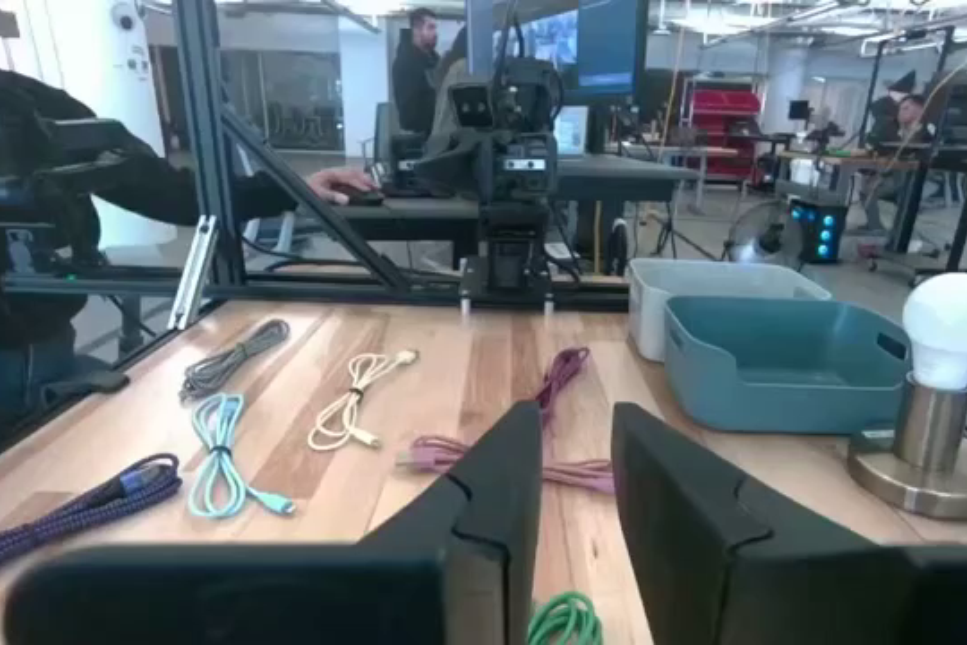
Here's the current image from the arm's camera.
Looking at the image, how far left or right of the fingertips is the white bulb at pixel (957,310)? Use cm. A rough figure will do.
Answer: About 26 cm to the right.
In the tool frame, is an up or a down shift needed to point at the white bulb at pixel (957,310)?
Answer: The gripper should go down.
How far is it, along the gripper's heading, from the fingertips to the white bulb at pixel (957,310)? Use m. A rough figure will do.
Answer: 0.25 m.
